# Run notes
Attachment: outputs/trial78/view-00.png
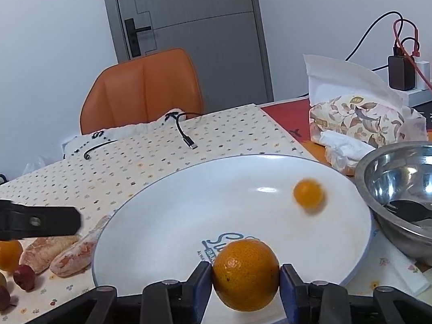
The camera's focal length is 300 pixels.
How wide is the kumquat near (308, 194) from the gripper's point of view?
Approximately 2.7 cm
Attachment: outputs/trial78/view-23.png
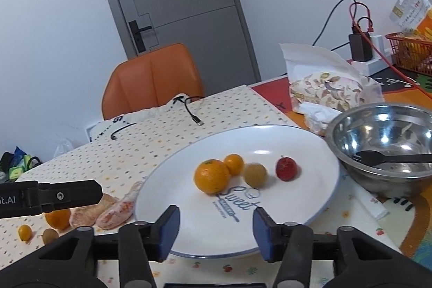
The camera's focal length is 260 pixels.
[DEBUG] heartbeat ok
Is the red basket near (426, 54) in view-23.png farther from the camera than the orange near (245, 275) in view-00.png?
Yes
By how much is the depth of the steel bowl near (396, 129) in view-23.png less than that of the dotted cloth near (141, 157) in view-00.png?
23.3 cm
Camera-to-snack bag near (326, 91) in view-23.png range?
Approximately 35.1 cm
